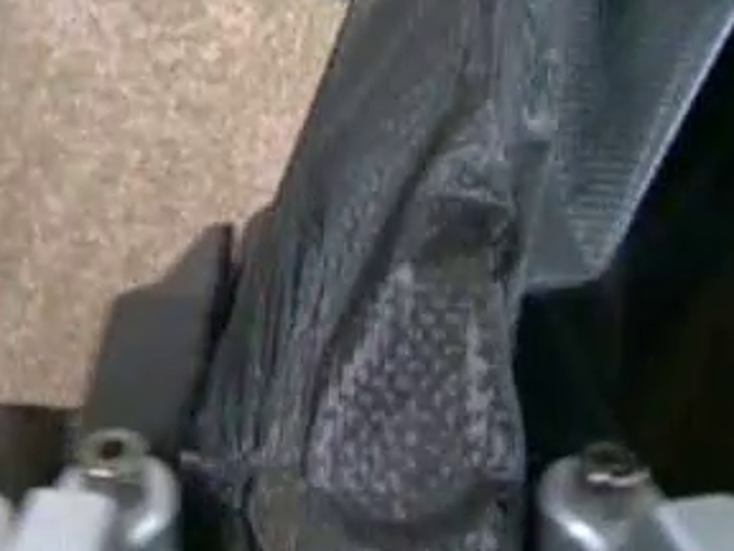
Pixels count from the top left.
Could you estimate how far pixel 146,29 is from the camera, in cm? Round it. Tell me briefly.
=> The distance from the camera to pixel 146,29 is 43cm.
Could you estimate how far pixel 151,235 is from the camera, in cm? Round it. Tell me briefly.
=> The distance from the camera to pixel 151,235 is 40cm.
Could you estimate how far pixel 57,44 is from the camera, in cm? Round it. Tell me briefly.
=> The distance from the camera to pixel 57,44 is 40cm.
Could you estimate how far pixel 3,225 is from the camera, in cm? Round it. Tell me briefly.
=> The distance from the camera to pixel 3,225 is 35cm.
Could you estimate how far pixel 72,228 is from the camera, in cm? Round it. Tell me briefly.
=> The distance from the camera to pixel 72,228 is 37cm.
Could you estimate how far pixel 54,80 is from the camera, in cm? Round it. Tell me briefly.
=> The distance from the camera to pixel 54,80 is 39cm.
